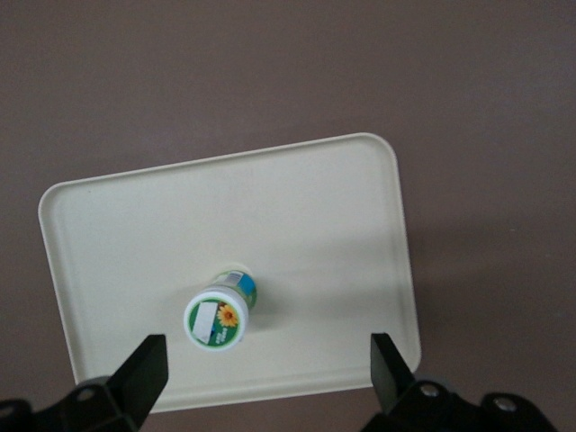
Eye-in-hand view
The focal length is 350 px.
> Any idea how far pixel (266, 360) is from pixel (193, 384)? In cm, please.
About 9.0 centimetres
> distance camera pixel (266, 156)
In cm, please.
About 36.2 centimetres
> Say the depth of pixel (192, 123). In cm, please.
About 36.4 centimetres
> Estimate the distance that separates pixel (192, 123) and pixel (283, 130). In cm, please.
About 9.7 centimetres
